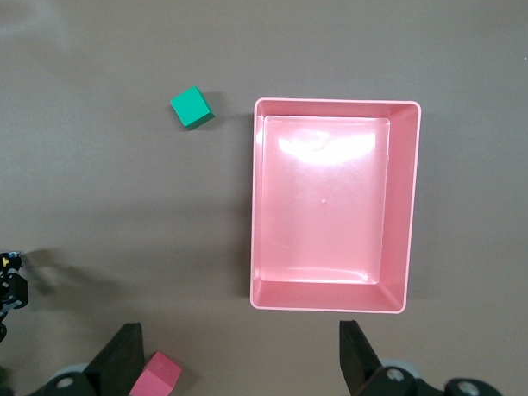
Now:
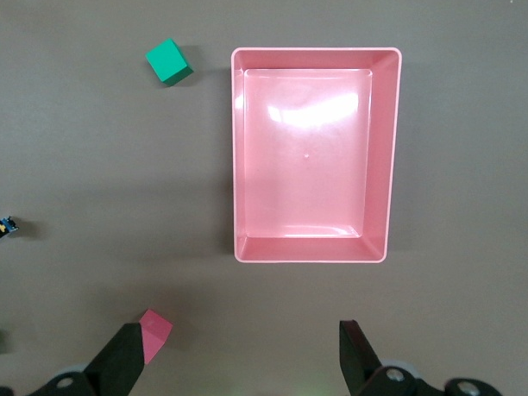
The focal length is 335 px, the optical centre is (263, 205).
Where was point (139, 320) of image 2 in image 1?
[148, 361]
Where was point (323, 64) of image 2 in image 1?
[342, 113]
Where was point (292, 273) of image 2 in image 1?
[307, 319]
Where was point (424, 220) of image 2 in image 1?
[442, 268]
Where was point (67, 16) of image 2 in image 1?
[98, 63]
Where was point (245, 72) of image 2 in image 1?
[265, 118]
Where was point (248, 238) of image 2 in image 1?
[264, 282]
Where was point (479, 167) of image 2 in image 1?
[498, 217]
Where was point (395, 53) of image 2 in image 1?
[414, 106]
